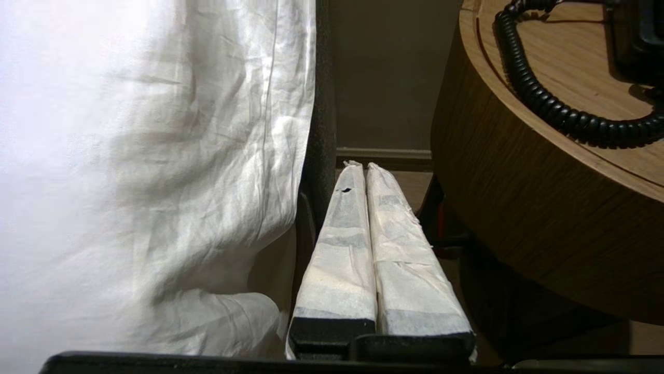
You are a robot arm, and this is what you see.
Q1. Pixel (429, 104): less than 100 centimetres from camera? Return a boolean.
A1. true

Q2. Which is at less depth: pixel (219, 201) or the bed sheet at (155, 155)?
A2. the bed sheet at (155, 155)

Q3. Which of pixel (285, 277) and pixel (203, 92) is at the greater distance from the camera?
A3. pixel (285, 277)

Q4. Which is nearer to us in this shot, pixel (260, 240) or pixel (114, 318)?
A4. pixel (114, 318)

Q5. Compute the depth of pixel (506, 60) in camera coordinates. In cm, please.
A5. 27.5 centimetres

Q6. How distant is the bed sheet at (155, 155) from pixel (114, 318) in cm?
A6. 8.1 centimetres

